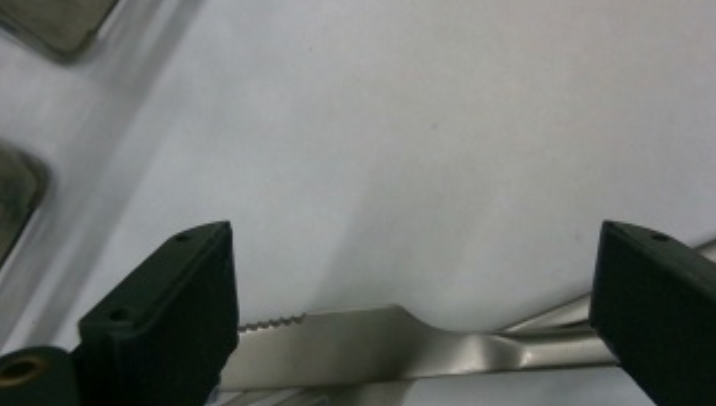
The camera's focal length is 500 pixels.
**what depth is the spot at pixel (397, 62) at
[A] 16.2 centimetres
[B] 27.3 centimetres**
A

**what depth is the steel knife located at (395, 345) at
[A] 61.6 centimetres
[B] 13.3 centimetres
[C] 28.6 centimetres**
B

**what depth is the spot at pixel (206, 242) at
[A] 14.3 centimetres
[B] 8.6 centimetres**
B

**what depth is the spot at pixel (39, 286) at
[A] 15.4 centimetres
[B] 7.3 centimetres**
A

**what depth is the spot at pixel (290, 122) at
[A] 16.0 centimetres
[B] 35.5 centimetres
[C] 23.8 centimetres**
A

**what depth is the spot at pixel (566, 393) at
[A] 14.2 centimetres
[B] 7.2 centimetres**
A

